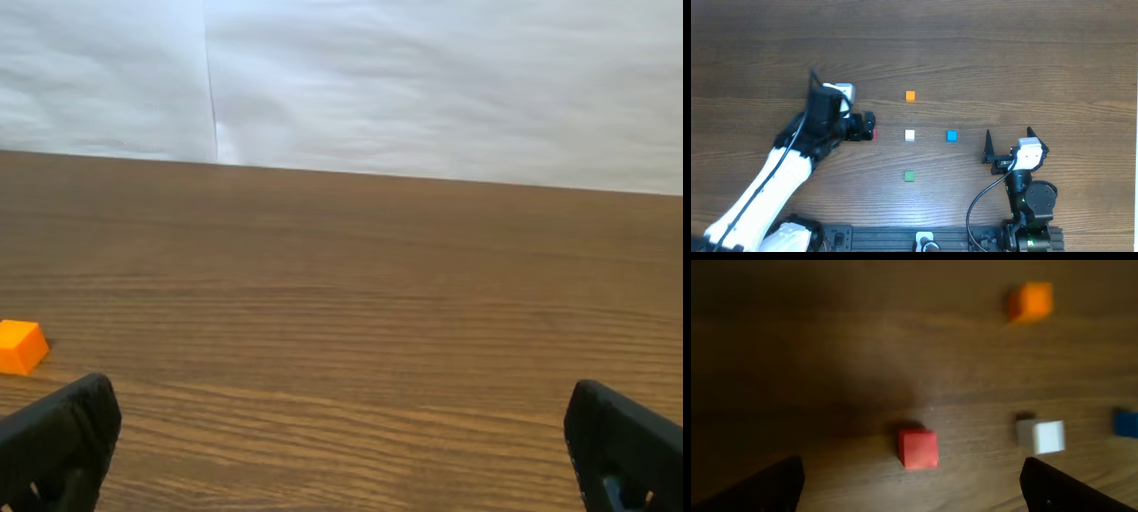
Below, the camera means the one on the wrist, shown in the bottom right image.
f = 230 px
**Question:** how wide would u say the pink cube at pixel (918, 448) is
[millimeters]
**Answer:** 30 mm

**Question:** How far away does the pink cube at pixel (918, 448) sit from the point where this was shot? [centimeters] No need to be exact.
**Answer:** 18 cm

